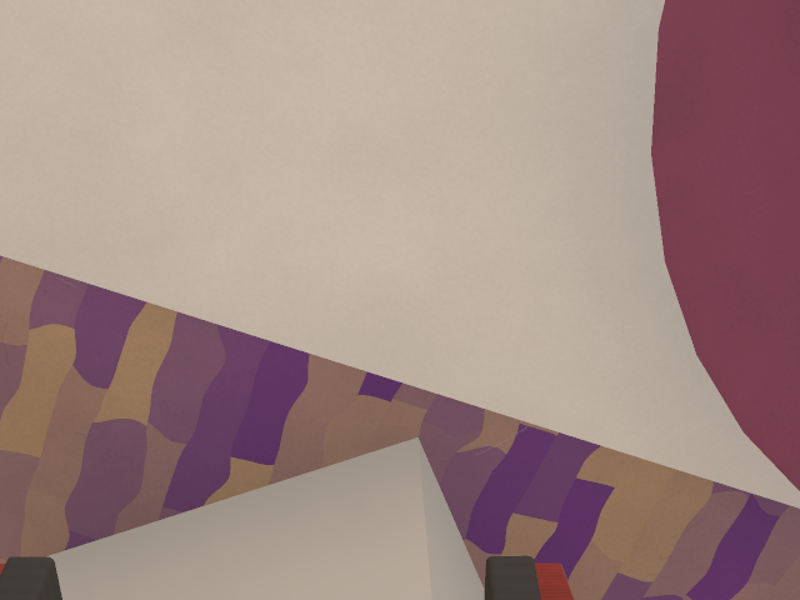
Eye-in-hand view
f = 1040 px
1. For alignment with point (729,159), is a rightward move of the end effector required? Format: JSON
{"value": true}
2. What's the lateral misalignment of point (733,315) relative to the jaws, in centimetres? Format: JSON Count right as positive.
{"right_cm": 7.5}
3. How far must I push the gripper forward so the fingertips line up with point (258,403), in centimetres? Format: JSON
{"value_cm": 8.4}
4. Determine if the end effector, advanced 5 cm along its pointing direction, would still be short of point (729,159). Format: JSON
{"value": true}
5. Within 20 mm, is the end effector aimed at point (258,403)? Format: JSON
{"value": false}
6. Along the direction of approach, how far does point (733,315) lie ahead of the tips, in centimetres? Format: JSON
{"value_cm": 6.5}
